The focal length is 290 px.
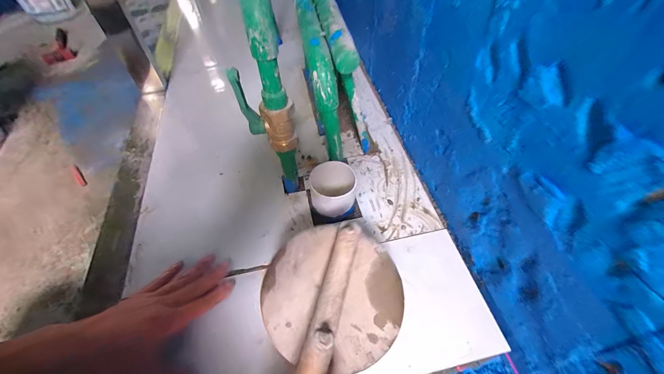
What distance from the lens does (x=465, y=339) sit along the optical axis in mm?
376

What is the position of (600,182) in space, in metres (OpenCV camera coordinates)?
(0.209, -0.004, 0.228)

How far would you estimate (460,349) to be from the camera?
36.8cm

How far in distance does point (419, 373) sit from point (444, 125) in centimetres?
33.5

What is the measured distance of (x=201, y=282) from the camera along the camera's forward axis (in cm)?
41.0

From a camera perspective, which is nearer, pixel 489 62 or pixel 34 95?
pixel 489 62

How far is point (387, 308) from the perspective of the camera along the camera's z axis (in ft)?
1.06

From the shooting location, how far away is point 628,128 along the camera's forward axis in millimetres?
201

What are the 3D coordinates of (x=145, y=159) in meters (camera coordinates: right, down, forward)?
(-0.384, -0.057, 0.604)

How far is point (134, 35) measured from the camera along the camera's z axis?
3.703 feet

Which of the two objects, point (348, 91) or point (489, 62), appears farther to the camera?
point (348, 91)

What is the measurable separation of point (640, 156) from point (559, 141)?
62mm

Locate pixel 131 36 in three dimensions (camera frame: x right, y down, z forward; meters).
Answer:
(-0.776, -0.584, 1.136)

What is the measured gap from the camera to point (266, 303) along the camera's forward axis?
0.32m

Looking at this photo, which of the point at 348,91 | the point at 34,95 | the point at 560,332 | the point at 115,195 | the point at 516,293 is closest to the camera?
the point at 560,332

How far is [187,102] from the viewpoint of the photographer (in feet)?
2.46

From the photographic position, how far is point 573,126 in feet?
0.80

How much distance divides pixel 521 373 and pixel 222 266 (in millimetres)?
426

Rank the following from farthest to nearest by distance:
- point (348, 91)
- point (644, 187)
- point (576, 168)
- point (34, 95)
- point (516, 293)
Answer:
point (34, 95) > point (348, 91) > point (516, 293) > point (576, 168) > point (644, 187)

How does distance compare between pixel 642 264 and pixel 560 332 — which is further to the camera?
pixel 560 332

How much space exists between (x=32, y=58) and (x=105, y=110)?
796 millimetres

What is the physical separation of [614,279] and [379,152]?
40.6cm

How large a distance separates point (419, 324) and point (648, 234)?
26.4 cm
